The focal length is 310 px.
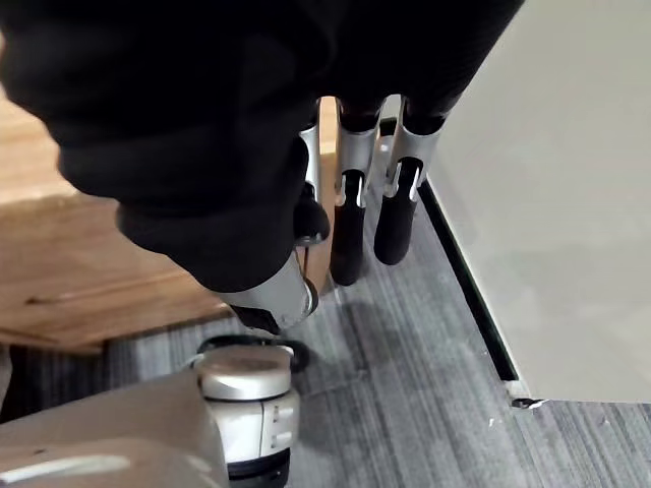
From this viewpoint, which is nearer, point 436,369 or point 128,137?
point 128,137

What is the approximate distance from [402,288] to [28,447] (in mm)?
626

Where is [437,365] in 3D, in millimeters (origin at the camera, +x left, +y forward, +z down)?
(-240, 613, 220)

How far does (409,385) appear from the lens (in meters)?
0.592

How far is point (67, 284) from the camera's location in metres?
0.334

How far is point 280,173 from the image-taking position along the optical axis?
6.7cm

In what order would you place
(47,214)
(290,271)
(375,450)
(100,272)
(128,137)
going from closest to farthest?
(128,137), (290,271), (47,214), (100,272), (375,450)

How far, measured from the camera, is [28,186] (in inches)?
8.77

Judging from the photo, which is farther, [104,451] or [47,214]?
[47,214]

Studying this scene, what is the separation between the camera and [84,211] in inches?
9.53

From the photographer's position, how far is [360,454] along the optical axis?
54.0 cm

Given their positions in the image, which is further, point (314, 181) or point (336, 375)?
point (336, 375)

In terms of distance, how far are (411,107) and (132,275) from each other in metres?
0.390

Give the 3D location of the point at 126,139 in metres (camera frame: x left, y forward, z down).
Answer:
(0.033, 0.052, -0.020)

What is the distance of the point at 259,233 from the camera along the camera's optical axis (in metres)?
0.078

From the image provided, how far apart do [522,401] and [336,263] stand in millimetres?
639

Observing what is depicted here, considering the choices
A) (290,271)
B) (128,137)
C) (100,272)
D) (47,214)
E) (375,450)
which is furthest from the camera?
(375,450)

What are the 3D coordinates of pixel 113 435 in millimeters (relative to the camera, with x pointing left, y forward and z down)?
(102, 151, 90)

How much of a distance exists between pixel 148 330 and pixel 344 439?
415 mm

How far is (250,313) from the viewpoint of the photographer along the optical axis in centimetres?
12.3

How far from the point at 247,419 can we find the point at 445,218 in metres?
0.540

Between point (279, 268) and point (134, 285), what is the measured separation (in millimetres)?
378

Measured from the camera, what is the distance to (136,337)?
0.577 m
